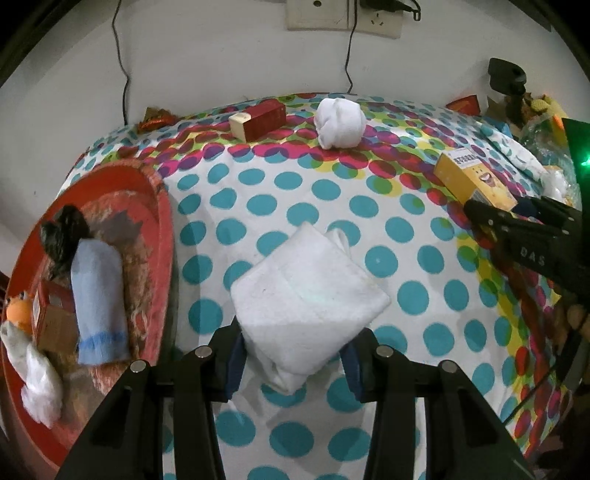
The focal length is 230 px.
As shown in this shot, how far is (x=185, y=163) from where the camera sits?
8.79 inches

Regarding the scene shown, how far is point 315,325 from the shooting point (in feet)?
0.266

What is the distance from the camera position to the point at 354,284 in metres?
0.083

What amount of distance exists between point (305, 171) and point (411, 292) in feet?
0.454

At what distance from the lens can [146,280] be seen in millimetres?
151

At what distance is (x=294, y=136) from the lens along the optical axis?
0.764ft

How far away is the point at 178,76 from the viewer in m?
0.239

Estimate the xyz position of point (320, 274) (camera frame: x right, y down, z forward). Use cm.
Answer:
(1.0, 0.9, 8.6)

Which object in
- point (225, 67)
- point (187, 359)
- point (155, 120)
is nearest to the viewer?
point (187, 359)

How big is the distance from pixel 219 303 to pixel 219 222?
0.223 feet

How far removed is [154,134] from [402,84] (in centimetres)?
41.5

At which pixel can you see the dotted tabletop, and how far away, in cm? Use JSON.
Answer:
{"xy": [368, 206], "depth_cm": 17.8}

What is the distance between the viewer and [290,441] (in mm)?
96

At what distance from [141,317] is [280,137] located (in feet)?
0.741

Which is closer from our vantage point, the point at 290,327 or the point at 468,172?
the point at 290,327

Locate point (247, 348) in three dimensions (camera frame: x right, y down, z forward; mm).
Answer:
(-20, 43, 92)

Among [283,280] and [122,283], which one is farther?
[122,283]

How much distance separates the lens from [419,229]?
6.49 inches
